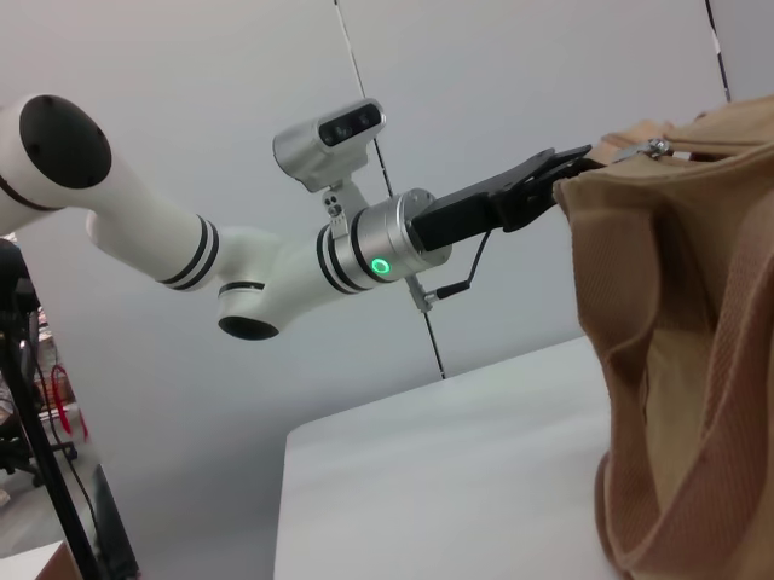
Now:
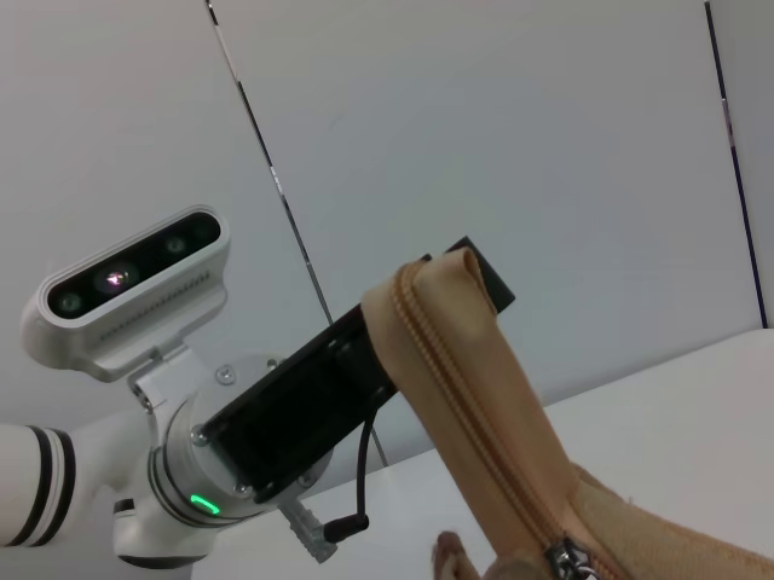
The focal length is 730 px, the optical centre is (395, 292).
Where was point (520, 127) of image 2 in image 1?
[567, 106]
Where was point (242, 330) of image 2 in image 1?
hidden
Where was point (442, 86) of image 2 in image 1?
[507, 71]
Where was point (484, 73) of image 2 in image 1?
[540, 62]
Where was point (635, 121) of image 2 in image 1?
[657, 106]
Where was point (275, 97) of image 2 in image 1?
[381, 72]
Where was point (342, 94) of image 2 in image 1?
[432, 73]
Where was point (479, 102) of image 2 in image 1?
[536, 84]
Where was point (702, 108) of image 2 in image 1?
[710, 99]
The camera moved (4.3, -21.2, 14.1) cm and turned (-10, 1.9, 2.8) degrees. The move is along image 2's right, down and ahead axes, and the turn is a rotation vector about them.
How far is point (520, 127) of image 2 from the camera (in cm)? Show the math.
Same point in image 1: (567, 106)
Lens distortion: small
With the camera's turn undone = (567, 106) rotated by (10, -1.9, -2.8) degrees = (539, -44)
Shift in y = -44 − 127 = -171 px
Pixels from centre = -44 − 292 = -336 px
Depth = (focal length × move down − pixels from centre × move ahead) ÷ shift = (730 × (-21.2) − (-336) × 14.1) ÷ (-171) = (-15476 − (-4737.6)) ÷ (-171) = -10738.4 ÷ (-171) = 62.8 cm
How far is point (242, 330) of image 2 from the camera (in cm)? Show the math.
Same point in image 1: hidden, so can't triangulate
Estimated depth ≈ 65.7 cm
